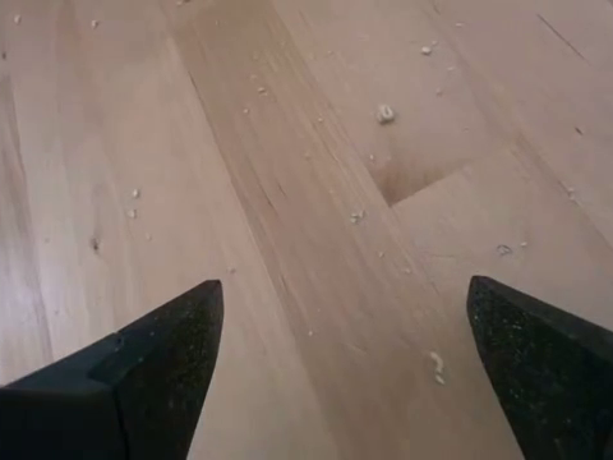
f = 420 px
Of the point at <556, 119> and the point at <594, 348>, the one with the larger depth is the point at <556, 119>.
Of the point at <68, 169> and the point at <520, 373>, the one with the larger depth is the point at <68, 169>.
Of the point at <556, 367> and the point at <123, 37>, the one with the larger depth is the point at <123, 37>.
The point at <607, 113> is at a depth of 11.7 cm.
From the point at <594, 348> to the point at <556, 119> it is 7.9 cm.
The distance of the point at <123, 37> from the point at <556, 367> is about 22.3 cm.
